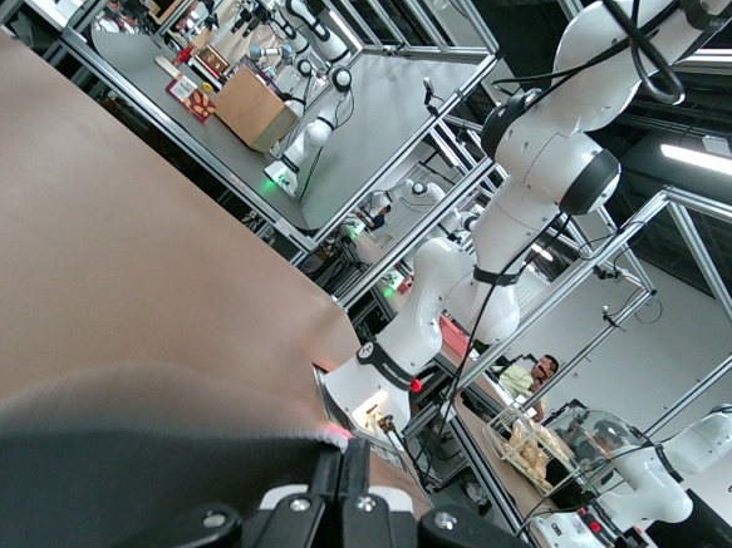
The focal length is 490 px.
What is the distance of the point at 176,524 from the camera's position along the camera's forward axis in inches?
4.24

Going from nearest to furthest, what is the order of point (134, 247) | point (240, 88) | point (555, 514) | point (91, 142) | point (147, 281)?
point (147, 281) → point (134, 247) → point (91, 142) → point (555, 514) → point (240, 88)

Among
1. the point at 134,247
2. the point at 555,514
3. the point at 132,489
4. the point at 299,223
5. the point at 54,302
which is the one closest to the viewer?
the point at 132,489

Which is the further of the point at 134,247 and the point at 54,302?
the point at 134,247

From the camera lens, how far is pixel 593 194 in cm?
74.7

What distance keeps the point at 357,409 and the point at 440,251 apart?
365mm

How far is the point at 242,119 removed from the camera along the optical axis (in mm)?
2790

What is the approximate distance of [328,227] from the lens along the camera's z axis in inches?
94.42

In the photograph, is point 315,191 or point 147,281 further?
point 315,191

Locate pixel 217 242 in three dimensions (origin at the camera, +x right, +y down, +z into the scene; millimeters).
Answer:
(-359, -76, 1186)

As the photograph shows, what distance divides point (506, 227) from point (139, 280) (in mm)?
620

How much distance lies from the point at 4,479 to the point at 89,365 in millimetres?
412

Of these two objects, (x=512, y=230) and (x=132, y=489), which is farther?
(x=512, y=230)

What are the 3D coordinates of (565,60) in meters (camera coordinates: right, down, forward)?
(0.285, -0.305, 0.692)

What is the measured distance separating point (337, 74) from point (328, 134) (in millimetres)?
317

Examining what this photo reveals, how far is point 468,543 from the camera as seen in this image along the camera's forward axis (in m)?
0.10

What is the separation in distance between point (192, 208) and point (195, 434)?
1.15 m

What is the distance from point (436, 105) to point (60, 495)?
2.67m

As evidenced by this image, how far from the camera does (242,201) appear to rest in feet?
7.11

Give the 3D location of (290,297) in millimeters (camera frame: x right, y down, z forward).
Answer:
(-201, 64, 1302)

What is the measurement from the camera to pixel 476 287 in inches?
36.01

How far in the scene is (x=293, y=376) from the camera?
924 millimetres

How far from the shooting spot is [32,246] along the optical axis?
23.97 inches
